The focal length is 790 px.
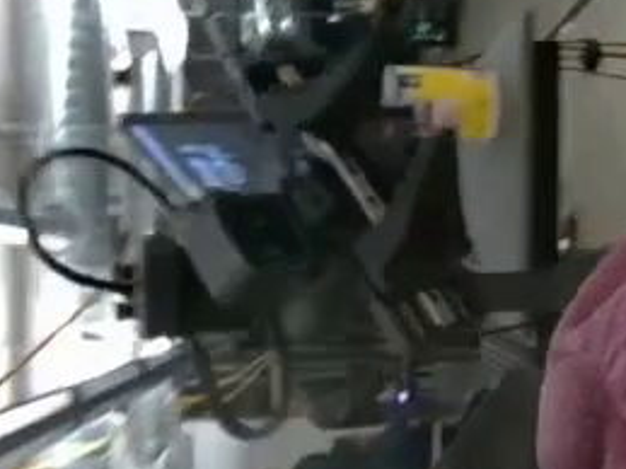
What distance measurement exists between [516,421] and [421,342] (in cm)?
29.2

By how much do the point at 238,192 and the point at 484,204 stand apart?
91.5 centimetres

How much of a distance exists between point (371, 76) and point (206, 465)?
4847 millimetres

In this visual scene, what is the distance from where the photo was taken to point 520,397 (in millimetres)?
92

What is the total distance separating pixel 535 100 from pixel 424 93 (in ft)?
0.613

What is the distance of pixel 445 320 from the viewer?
1.232 feet

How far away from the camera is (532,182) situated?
1064 millimetres

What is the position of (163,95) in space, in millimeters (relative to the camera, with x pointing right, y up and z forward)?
(-896, 865, 5246)

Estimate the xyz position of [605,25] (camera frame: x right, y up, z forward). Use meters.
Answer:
(1.323, 0.955, 3.410)

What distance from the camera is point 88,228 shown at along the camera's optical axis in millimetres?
4913

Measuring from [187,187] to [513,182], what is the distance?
20.15 inches

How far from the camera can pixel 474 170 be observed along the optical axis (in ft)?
4.356

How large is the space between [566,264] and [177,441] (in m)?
4.512

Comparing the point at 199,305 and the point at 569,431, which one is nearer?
the point at 569,431

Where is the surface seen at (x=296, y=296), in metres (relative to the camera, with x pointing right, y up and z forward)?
(-0.007, -0.032, 0.413)

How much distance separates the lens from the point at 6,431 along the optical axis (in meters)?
2.974

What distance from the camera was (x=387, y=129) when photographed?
16.91 inches

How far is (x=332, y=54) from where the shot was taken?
42.5 centimetres

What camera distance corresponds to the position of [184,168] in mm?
1229
